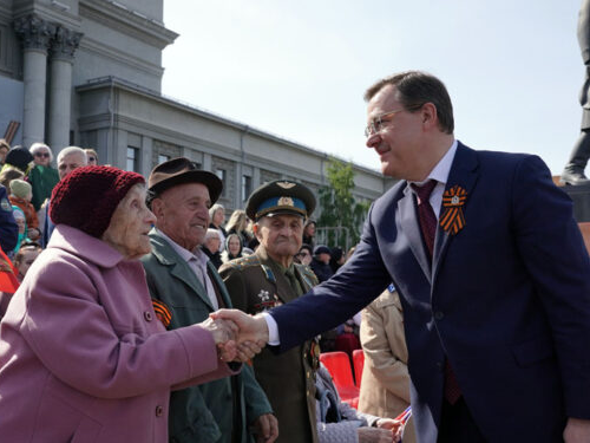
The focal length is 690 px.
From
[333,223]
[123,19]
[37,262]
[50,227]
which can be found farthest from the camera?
[333,223]

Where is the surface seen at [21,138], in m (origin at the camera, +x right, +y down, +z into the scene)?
(-12.62, -3.82, 30.97)

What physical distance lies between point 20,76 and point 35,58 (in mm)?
1219

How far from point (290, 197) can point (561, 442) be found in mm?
2472

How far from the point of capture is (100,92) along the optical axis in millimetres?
35550

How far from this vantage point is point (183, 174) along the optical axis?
11.9 ft

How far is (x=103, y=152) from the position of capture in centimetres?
3534

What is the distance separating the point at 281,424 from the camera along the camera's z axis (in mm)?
3845

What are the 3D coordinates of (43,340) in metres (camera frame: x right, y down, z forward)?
(-0.81, 0.38, 2.15)

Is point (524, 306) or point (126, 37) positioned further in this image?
point (126, 37)

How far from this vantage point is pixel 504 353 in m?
2.47

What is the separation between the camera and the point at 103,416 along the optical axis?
2.24m

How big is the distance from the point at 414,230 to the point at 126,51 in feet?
128

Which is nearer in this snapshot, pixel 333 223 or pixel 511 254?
pixel 511 254

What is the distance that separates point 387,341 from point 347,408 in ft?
2.45

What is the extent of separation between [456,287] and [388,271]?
46cm

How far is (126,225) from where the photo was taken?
253 cm

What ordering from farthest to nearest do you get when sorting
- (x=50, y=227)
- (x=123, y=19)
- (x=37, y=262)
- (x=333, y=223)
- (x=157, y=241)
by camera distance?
(x=333, y=223) → (x=123, y=19) → (x=50, y=227) → (x=157, y=241) → (x=37, y=262)

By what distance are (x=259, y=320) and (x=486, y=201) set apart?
42.7 inches

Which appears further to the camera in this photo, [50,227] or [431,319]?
[50,227]

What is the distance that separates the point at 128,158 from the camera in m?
36.5

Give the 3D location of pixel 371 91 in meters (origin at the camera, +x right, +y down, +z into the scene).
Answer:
(0.33, -0.57, 3.03)

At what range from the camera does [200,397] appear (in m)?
3.02
